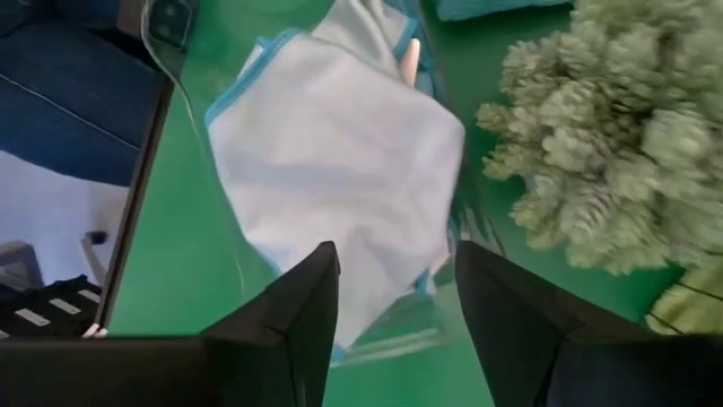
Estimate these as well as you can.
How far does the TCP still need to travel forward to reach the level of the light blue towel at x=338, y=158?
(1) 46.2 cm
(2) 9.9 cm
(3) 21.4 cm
2
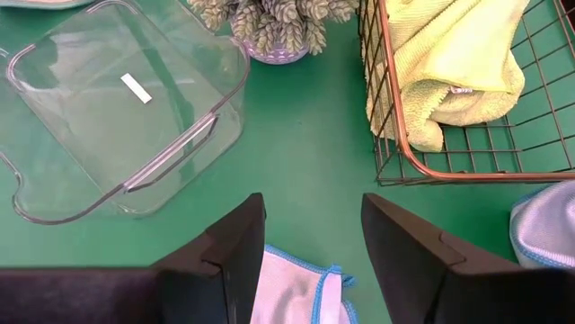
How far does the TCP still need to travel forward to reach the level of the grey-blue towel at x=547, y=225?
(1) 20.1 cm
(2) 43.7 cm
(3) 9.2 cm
3
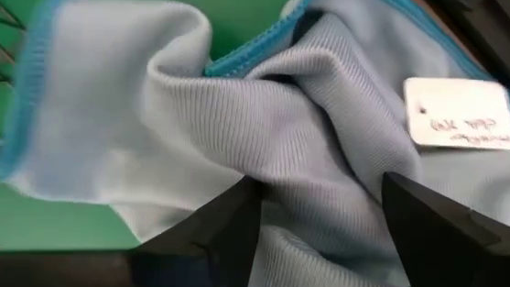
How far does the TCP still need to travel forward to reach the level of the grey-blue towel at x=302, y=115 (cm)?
0.8 cm
